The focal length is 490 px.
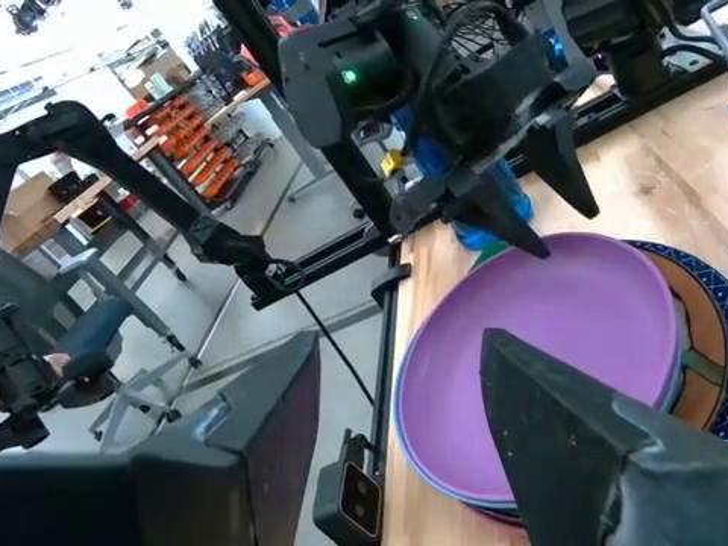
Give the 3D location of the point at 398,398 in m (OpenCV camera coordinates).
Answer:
(0.025, 0.091, 0.359)

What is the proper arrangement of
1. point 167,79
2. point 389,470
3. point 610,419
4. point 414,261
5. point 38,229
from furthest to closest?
point 167,79, point 38,229, point 414,261, point 389,470, point 610,419

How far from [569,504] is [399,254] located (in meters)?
0.62

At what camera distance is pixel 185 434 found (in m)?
0.06

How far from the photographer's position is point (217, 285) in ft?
11.21

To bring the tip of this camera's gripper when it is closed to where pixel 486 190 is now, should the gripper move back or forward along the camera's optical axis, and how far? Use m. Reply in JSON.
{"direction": "forward", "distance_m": 0.220}

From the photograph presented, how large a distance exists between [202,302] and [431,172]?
10.590 feet

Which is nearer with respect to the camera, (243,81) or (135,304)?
(135,304)

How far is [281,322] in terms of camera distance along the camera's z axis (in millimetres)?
2529

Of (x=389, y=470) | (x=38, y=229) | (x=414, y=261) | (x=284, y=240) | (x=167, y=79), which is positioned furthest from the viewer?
(x=167, y=79)

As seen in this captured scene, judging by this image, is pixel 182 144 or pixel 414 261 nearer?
pixel 414 261

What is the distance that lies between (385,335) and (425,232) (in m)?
0.19

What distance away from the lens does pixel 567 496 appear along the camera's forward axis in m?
0.07

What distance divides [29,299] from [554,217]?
98.93 inches

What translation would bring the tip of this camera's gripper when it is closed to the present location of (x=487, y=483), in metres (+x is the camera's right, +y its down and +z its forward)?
(0.064, 0.106, 0.182)

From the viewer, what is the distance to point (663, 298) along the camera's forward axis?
269 mm

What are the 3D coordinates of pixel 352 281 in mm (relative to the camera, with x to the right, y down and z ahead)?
(-57, 39, 2422)

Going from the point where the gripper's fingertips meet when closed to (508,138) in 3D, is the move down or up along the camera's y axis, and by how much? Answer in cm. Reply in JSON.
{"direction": "up", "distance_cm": 10.8}

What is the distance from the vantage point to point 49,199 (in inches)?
95.64

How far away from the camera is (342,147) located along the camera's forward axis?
65.6 centimetres

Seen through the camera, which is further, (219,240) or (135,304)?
(135,304)

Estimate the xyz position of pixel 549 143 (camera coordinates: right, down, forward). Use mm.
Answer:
(135, -95, 359)

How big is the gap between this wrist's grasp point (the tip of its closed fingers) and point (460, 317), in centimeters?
28.7

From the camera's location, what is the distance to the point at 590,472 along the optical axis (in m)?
0.07

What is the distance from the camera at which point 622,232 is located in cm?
45.8

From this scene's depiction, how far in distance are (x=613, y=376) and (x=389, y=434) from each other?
0.21 metres

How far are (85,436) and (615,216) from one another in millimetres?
2841
